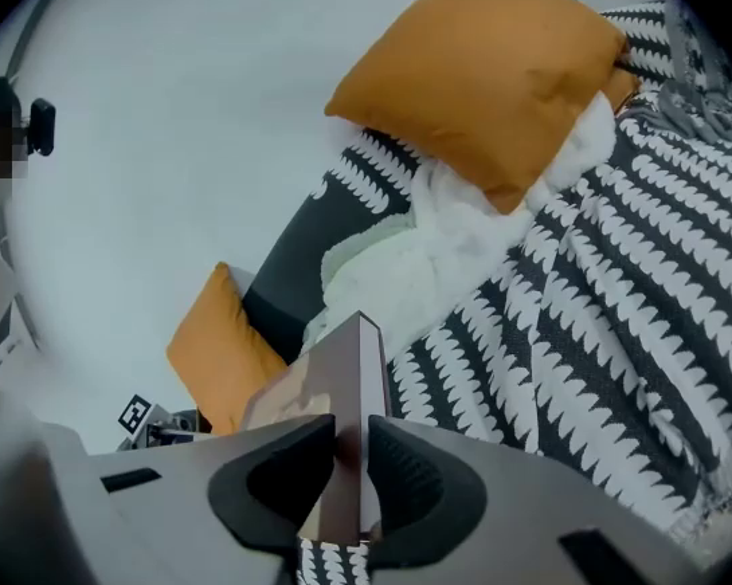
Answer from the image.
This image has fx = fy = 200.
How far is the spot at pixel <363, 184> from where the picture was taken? 411 mm.
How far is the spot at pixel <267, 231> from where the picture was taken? 515 mm.
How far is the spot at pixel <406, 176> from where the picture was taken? 394 mm.
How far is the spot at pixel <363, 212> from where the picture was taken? 428 mm.
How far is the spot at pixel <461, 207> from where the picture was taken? 305 mm.
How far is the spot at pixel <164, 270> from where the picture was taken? 511 mm.
